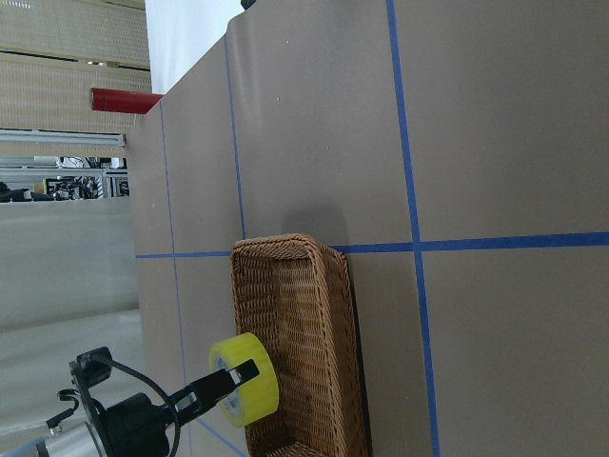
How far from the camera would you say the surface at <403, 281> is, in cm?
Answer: 47.9
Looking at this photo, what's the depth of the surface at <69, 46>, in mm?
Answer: 1722
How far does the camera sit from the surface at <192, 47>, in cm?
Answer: 116.3
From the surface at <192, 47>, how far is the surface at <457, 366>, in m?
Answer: 1.055
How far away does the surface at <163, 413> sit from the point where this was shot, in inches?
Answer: 18.2
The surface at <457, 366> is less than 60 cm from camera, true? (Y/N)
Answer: Y
